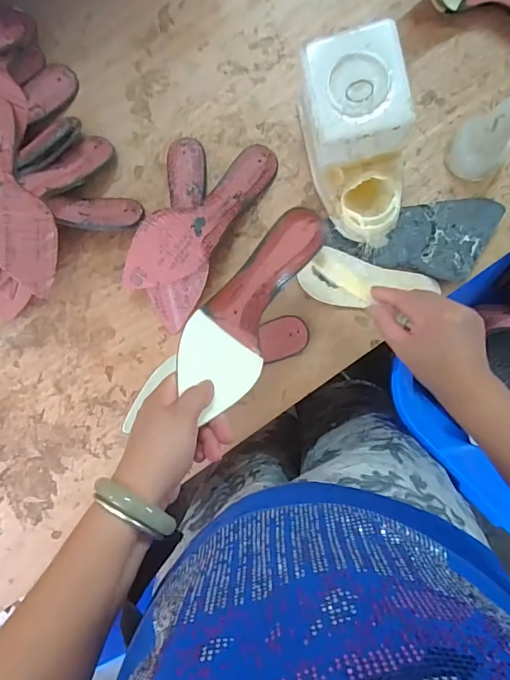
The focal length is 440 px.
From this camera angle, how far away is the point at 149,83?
2.017 feet

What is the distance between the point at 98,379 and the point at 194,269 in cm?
21.7

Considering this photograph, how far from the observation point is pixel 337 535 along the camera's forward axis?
0.290 m

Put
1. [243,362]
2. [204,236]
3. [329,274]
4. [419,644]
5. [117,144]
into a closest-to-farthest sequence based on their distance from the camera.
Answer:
[419,644], [243,362], [329,274], [204,236], [117,144]

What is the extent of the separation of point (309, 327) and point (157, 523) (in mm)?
338

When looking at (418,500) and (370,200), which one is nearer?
(418,500)

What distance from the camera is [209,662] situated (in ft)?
0.680

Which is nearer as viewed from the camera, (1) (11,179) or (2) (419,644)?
(2) (419,644)

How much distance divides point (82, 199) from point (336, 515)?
1.711 feet

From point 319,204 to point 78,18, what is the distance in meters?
0.431

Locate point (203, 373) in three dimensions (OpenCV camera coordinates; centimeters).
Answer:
(-4.9, 3.1, 41.5)

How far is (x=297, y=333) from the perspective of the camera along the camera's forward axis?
586 mm

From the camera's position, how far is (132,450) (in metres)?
0.345

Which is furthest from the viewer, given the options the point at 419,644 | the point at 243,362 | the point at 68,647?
the point at 243,362

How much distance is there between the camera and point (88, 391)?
0.633 meters

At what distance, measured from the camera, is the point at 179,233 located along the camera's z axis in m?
0.547

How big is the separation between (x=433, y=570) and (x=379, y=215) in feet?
1.305

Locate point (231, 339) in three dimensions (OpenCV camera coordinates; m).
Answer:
(-0.024, 0.000, 0.449)

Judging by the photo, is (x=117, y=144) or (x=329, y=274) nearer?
(x=329, y=274)

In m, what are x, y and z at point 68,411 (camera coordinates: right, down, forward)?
(-0.269, 0.104, 0.640)

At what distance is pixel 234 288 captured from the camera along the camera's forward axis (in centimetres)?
46.1

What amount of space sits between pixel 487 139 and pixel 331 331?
0.914 ft

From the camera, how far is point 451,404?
0.398m
